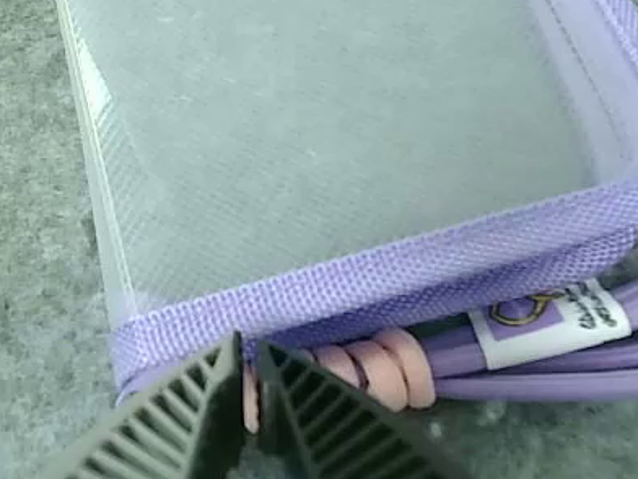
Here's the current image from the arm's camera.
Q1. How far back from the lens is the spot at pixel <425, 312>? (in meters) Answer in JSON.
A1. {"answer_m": 0.148}

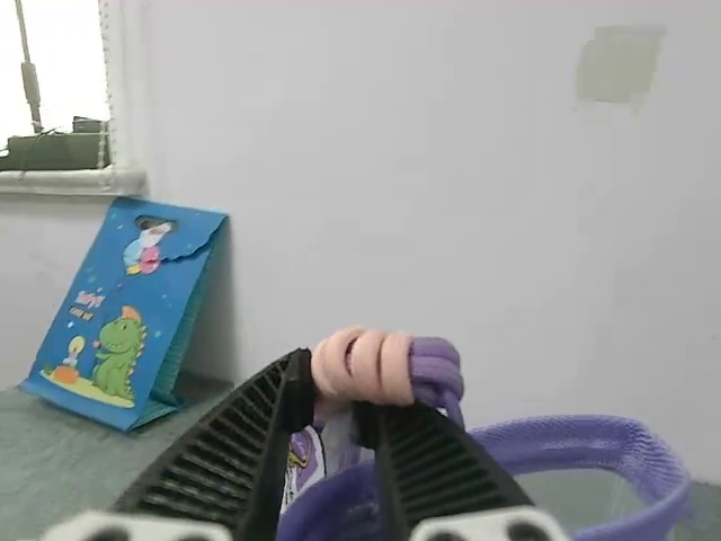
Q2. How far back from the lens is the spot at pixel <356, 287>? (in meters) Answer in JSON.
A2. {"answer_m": 0.575}

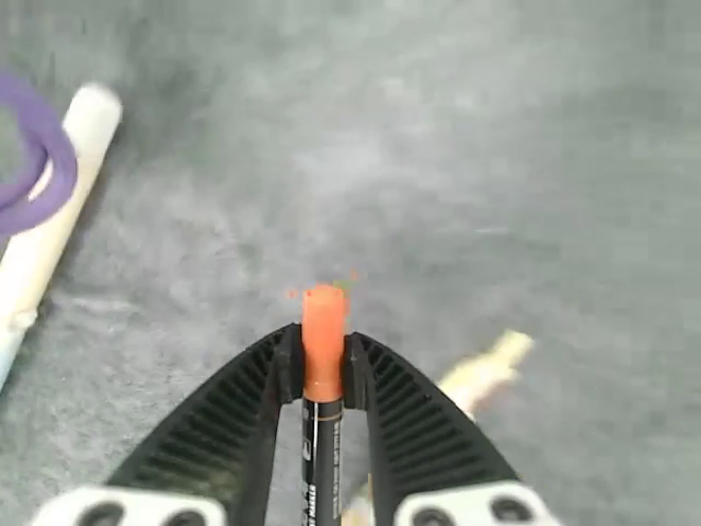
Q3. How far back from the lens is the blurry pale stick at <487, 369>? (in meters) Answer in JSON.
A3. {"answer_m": 0.161}

